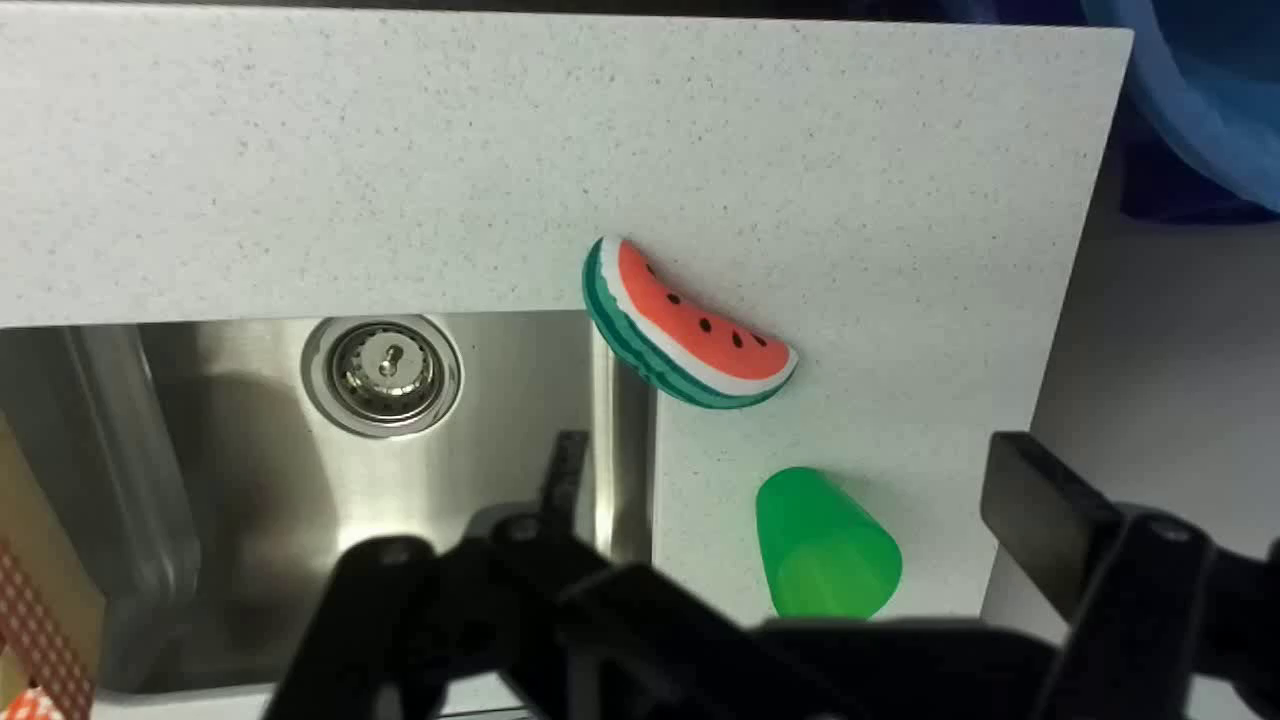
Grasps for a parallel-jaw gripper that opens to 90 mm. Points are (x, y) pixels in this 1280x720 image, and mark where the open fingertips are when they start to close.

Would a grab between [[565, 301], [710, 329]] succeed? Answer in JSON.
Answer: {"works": false, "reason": "finger_hits_object"}

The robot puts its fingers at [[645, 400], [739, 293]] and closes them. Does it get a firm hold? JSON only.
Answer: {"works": true}

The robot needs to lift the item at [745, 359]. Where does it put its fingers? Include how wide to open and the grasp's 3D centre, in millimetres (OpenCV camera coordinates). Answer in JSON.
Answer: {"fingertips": [[640, 391], [716, 289]], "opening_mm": 72, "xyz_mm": [19, -12, 402]}

